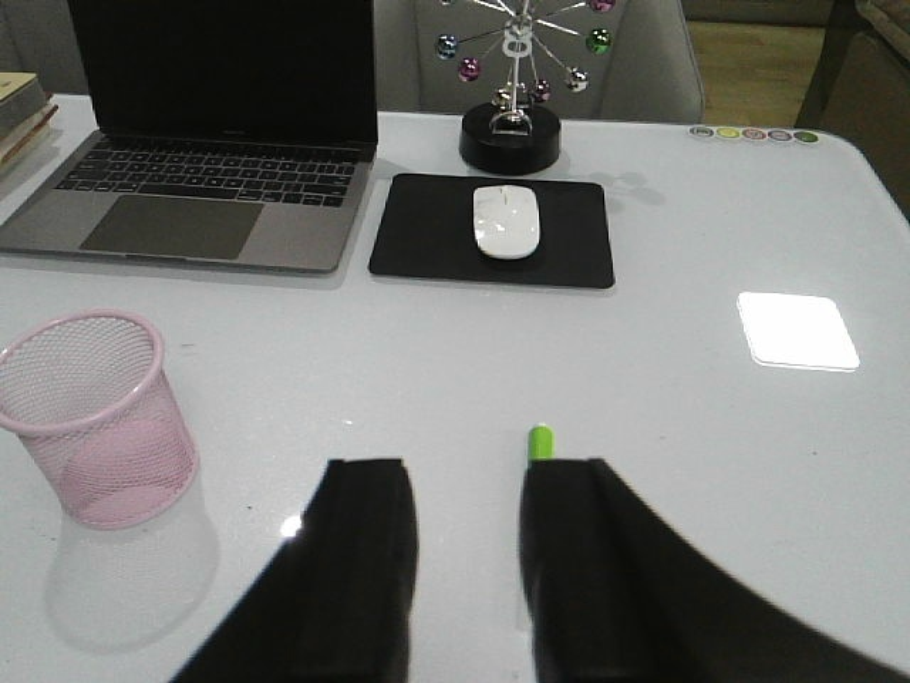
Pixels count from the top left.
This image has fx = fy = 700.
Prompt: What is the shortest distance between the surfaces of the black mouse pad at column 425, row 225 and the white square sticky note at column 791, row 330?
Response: 99 millimetres

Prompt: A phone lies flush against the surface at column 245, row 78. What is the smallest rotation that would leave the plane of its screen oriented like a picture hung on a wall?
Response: 8 deg

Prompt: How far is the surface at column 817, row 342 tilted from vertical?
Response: 89 deg

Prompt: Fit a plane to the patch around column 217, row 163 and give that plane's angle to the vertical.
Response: 90 deg

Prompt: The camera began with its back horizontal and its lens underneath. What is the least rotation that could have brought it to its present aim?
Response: 45 deg

